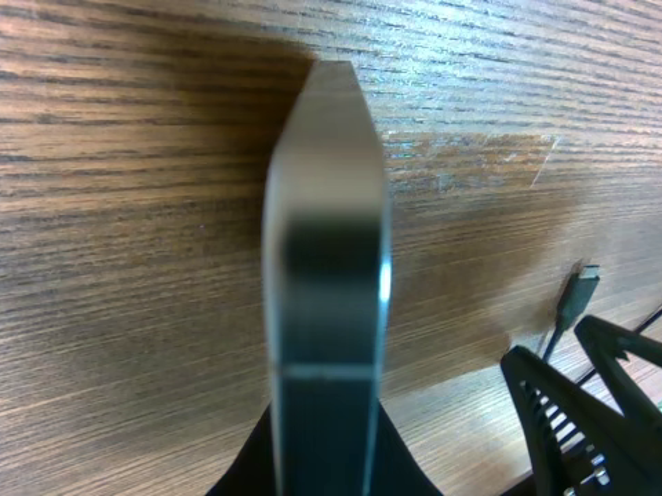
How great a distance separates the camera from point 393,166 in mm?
109

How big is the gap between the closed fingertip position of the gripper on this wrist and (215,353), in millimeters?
34

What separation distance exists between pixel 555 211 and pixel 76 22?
0.517 ft

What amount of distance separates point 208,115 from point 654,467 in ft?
0.590

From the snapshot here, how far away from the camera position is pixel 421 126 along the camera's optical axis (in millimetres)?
107

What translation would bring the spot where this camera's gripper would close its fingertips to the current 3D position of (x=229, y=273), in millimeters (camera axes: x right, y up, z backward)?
(-21, 28, -6)

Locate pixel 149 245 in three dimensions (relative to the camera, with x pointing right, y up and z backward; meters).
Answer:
(-0.036, 0.000, -0.087)

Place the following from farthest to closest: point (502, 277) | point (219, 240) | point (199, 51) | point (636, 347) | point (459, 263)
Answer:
point (636, 347) → point (502, 277) → point (459, 263) → point (219, 240) → point (199, 51)

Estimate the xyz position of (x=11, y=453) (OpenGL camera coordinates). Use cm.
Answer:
(-7.1, -4.6, -9.7)

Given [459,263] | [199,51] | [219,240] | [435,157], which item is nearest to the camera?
[199,51]

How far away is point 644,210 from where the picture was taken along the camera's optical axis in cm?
20.9

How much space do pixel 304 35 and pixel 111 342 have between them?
0.074 m

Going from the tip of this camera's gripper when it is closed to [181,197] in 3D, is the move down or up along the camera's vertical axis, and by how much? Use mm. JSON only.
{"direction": "up", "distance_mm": 44}

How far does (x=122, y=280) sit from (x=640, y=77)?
6.50 inches

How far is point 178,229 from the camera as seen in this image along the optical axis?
0.088 m

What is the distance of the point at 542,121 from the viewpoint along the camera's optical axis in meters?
0.130

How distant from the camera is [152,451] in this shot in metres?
0.122

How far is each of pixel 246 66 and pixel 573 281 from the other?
0.621 ft

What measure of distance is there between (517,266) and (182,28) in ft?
0.481

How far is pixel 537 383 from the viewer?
199 millimetres

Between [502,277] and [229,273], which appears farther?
[502,277]

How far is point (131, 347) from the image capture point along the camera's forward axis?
0.098 meters

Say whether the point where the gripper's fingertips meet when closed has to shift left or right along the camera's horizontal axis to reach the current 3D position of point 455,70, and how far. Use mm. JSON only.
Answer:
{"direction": "right", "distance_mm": 30}

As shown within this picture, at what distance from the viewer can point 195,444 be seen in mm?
130

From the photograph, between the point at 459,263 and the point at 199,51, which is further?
the point at 459,263

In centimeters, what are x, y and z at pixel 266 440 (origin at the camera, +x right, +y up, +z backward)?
(-1.0, -2.9, -6.7)
